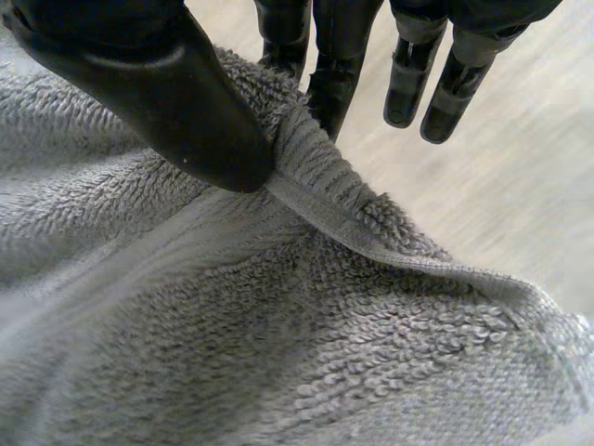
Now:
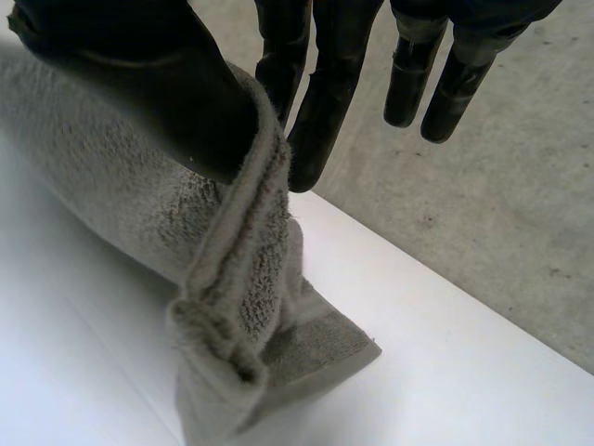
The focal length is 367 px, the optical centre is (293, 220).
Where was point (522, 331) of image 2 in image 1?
out of view
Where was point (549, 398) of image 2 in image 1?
out of view
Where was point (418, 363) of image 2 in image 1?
out of view
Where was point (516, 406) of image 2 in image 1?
out of view
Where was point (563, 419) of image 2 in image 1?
out of view
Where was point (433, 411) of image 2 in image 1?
out of view
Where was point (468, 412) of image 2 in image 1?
out of view
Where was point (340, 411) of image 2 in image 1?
out of view
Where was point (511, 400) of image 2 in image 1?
out of view
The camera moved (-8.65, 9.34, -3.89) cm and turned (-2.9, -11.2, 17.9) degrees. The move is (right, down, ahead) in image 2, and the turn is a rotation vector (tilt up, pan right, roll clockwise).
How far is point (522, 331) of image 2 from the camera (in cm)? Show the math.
Same point in image 1: out of view, so can't triangulate
Estimated depth ≈ 58.6 cm
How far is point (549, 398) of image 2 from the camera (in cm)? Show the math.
Same point in image 1: out of view, so can't triangulate
Estimated depth ≈ 47.9 cm
